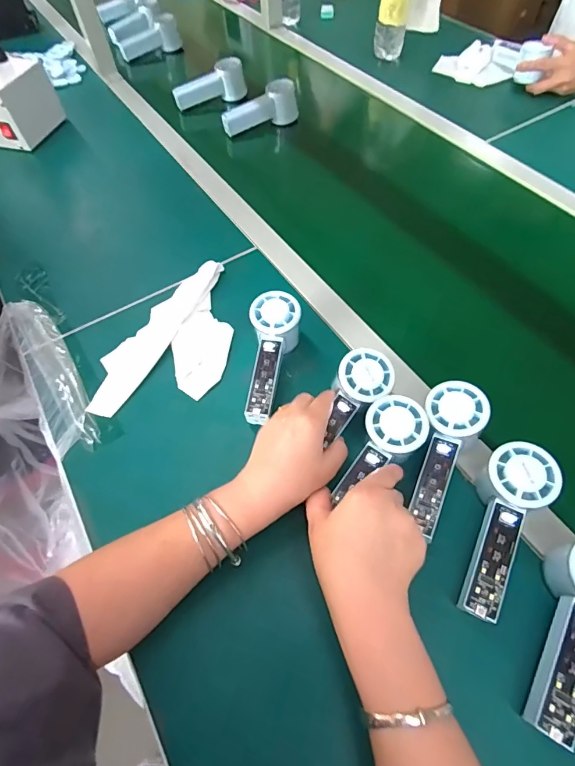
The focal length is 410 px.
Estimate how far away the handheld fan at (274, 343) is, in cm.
48.9
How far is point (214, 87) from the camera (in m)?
0.83
